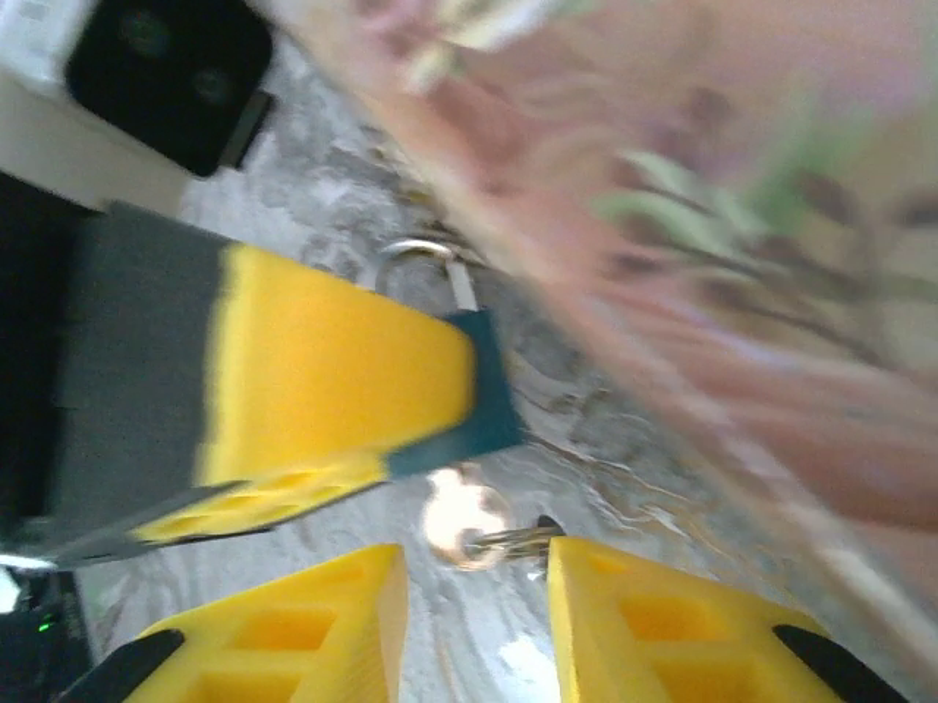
Tell me how far into the scene the padlock at 490,431 sits, measured from the camera. In cm, please.
9.1 centimeters from the camera.
How big is the sideways gap from the hand to the padlock at 490,431, and which way (cm)?
0.2 centimeters right to line up with the padlock at 490,431.
